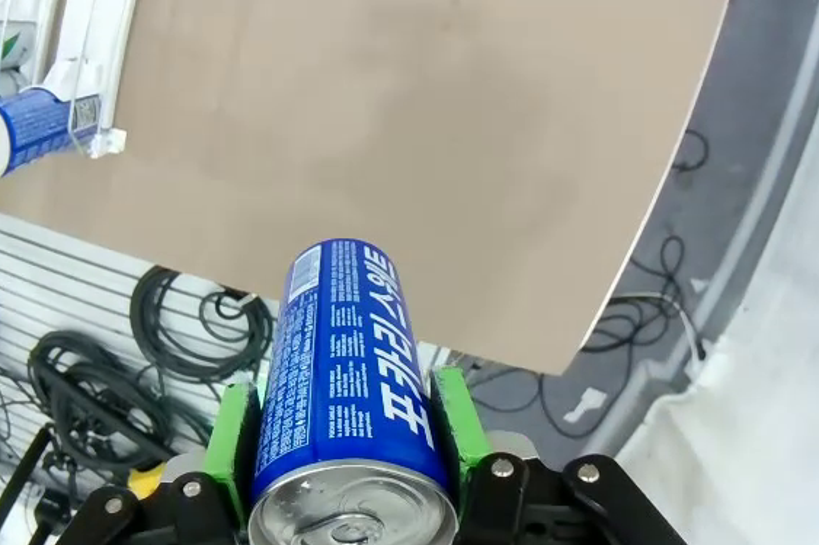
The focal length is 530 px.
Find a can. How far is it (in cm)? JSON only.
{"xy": [346, 352], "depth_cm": 13.9}
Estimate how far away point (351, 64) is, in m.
0.39
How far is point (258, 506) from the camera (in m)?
0.10
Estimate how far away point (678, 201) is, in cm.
142.1
